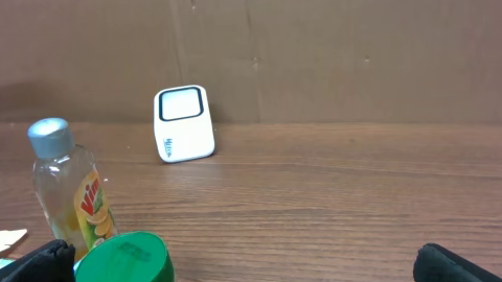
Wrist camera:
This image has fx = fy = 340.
Input: Does a band rising from the image's bottom edge touch the green lid seen at (124,276) before it touches the bottle seen at (66,180)?
a) yes
b) no
Output: a
Input: In a top-to-bottom list of what's in the photo, would the bottle seen at (66,180) be placed ahead of the green lid seen at (124,276)?
a) no
b) yes
Output: b
Input: Which image half, left or right, should the arm drop a lid in so it is on the other side from the bottle seen at (66,180)?
a) left
b) right
Output: b
